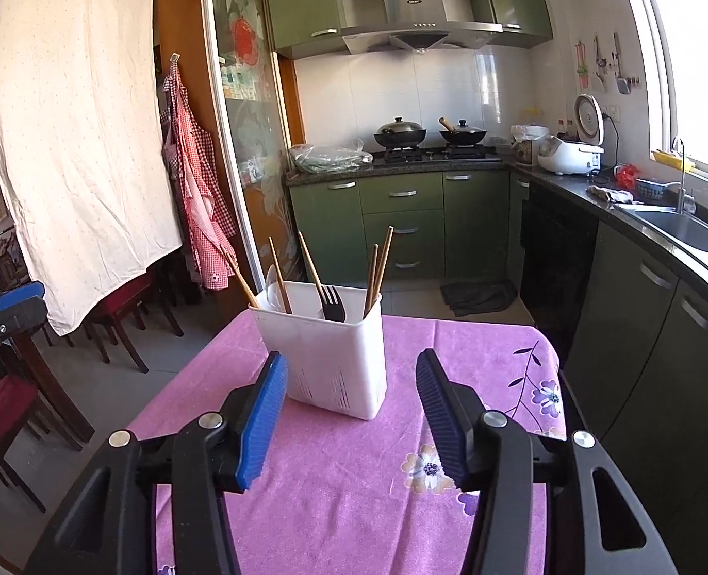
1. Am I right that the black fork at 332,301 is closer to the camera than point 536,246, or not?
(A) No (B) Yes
(B)
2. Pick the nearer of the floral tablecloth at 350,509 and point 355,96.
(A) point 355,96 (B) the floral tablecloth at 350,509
(B)
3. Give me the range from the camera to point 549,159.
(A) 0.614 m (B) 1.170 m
(B)
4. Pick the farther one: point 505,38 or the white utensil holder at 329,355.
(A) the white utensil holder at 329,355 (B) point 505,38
(B)
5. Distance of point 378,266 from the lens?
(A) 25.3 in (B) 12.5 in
(B)
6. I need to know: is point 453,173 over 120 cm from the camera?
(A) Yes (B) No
(A)
